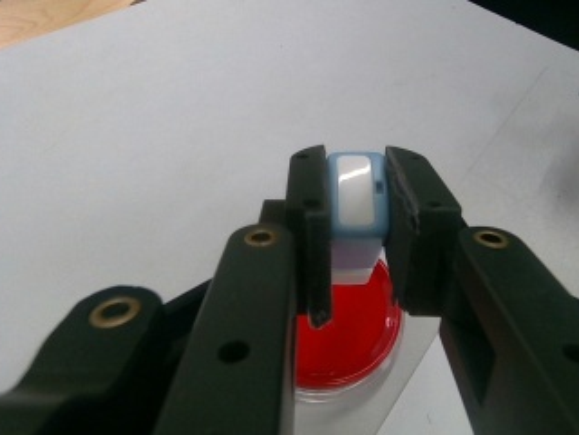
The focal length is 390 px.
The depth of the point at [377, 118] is 275 millimetres.
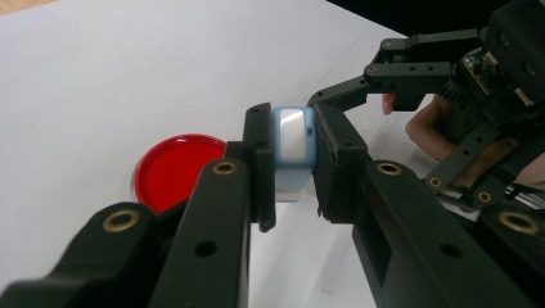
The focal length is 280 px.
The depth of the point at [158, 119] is 236 millimetres.
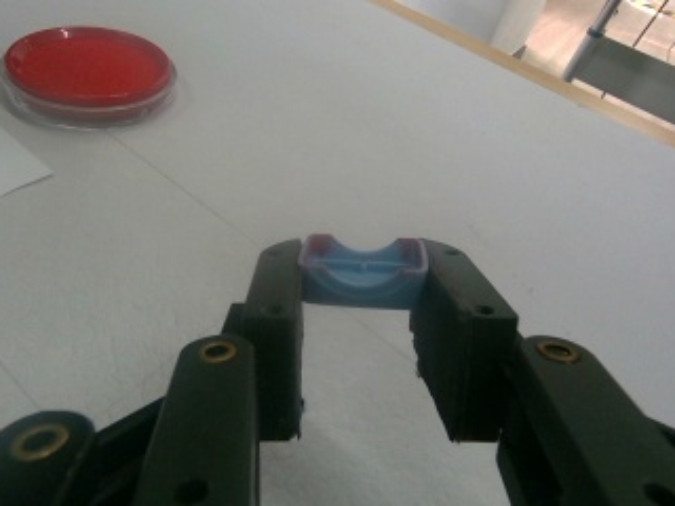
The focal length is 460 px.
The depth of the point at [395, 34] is 372 millimetres.
